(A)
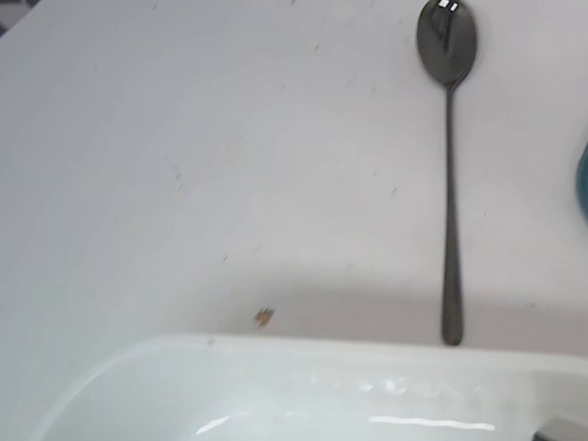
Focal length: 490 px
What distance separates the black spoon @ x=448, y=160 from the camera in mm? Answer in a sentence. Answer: The camera is separated from the black spoon @ x=448, y=160 by 268 millimeters.
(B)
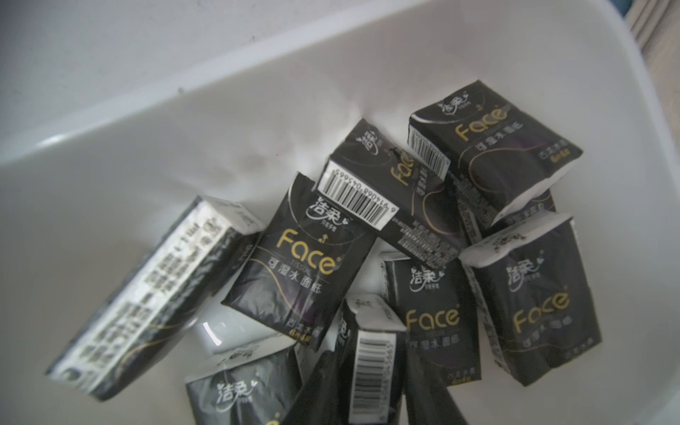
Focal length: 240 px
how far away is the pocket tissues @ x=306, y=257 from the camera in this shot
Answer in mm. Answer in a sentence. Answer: The distance from the camera to the pocket tissues @ x=306, y=257 is 104 millimeters.
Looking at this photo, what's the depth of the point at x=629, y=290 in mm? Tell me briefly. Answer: The point at x=629, y=290 is at a depth of 105 millimeters.
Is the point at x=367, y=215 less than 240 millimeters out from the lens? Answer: Yes
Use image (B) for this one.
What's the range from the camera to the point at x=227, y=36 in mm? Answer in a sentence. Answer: The camera sees the point at x=227, y=36 at a depth of 121 millimeters.
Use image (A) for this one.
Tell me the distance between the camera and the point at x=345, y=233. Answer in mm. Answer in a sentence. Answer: From where the picture was taken, the point at x=345, y=233 is about 276 millimeters away.
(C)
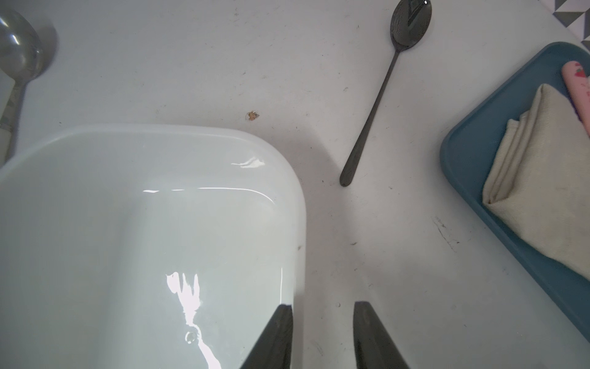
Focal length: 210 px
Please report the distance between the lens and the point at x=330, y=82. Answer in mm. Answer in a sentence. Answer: The z-distance from the camera to the point at x=330, y=82 is 203 millimeters.
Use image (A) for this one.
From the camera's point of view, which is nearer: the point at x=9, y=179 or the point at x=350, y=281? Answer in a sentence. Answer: Between the point at x=9, y=179 and the point at x=350, y=281, the lens is nearest to the point at x=350, y=281.
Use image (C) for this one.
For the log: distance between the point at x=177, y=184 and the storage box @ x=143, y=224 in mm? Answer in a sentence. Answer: From the point at x=177, y=184 to the storage box @ x=143, y=224 it is 36 millimeters.
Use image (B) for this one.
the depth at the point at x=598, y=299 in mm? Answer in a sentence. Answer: Looking through the camera, the point at x=598, y=299 is about 115 millimeters away.
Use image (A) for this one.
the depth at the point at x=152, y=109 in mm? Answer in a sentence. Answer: The point at x=152, y=109 has a depth from the camera of 377 millimeters.
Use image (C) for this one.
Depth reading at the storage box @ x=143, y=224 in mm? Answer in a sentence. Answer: As far as I can tell, the storage box @ x=143, y=224 is 154 millimeters from the camera.
